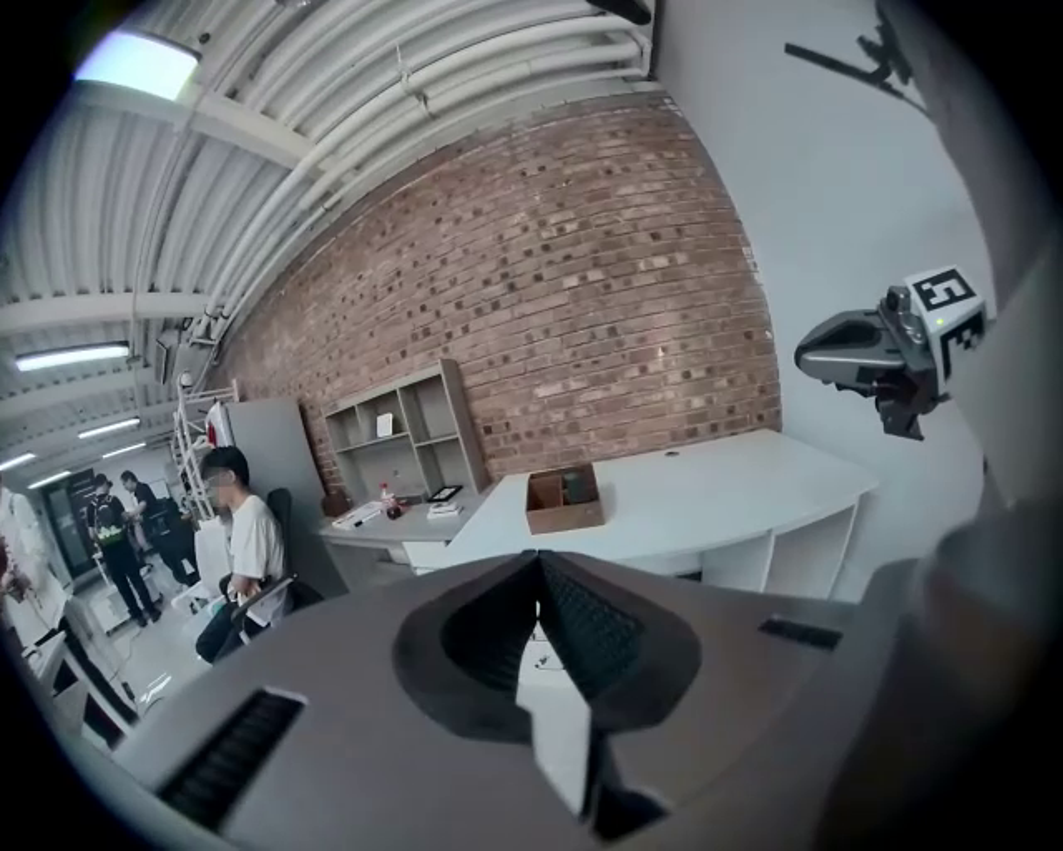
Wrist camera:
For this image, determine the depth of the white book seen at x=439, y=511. 35.6 in
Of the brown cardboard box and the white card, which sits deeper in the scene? The white card
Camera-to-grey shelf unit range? 47.8 in
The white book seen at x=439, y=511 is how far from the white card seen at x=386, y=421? 23.3 in
